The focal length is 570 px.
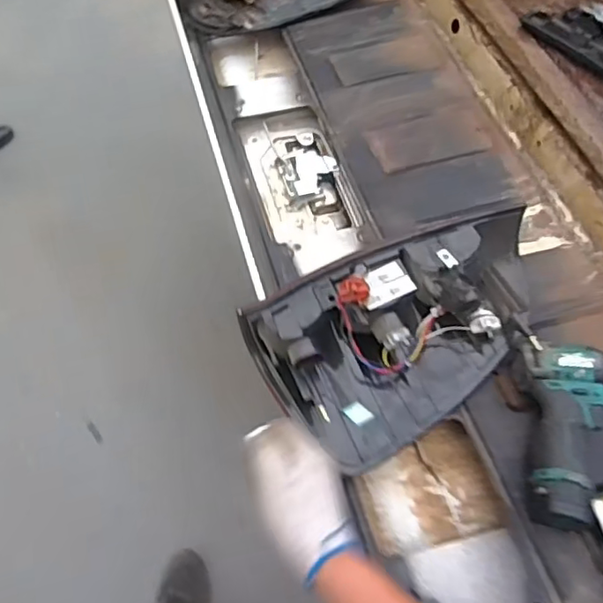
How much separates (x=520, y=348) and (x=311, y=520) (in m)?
0.397

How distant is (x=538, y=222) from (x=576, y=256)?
74mm

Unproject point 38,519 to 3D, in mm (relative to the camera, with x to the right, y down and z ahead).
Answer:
(-629, 512, 1356)

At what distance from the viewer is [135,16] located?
7.914ft

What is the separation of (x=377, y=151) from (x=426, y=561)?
1.965 ft

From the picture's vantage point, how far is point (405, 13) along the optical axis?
107.9 centimetres

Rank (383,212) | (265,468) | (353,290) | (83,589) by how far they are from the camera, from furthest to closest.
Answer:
(83,589)
(383,212)
(353,290)
(265,468)

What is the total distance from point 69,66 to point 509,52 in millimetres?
1890

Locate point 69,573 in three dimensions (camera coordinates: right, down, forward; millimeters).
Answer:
(-543, 621, 1349)

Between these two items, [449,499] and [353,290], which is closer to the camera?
[353,290]

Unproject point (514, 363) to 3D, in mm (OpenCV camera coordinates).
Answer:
(265, 72, 803)

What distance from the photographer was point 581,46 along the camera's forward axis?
3.327ft

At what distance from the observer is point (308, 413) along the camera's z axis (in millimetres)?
728

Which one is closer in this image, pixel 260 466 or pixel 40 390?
pixel 260 466

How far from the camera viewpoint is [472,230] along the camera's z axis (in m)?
0.763

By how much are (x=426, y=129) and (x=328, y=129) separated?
164 millimetres

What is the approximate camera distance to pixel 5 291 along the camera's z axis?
153.3 cm

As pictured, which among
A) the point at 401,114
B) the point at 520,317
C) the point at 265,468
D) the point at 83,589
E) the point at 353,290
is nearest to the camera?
the point at 265,468

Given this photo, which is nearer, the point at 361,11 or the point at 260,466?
the point at 260,466

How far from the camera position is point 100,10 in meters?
2.362

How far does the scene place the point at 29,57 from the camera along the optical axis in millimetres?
2199

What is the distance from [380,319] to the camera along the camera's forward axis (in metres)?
0.746

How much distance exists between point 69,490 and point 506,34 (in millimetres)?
1361
